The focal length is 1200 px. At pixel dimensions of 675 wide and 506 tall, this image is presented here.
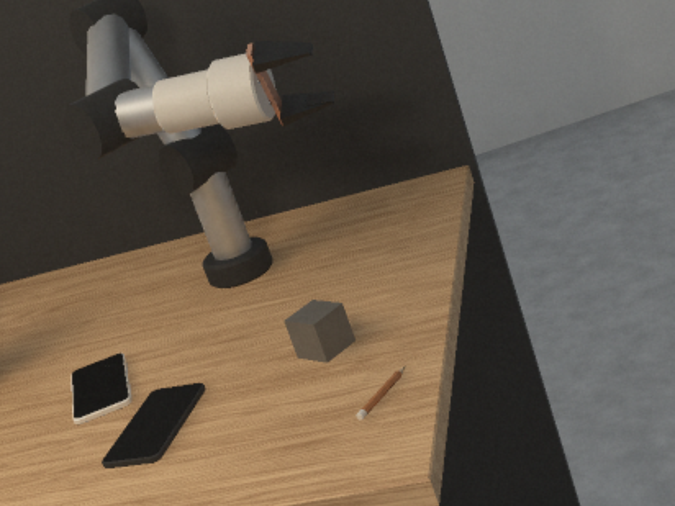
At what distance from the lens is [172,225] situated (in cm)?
185.5

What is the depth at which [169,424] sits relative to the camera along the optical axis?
1266 millimetres

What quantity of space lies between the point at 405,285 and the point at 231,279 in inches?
10.77

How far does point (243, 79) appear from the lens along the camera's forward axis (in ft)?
4.24

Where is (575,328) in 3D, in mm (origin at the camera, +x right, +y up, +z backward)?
(540, -171, -2784)

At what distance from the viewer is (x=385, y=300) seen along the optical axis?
1.41 metres

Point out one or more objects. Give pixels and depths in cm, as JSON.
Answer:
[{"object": "block", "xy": [320, 331], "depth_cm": 129.4}, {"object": "phone", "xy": [100, 388], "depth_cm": 140.9}]

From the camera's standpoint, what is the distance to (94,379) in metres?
1.44

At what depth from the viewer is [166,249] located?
1835mm

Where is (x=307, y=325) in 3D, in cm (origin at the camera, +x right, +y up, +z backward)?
(-3.3, -7.8, -129.5)

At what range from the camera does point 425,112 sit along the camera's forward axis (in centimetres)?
172.5

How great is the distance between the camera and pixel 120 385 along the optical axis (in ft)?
4.59
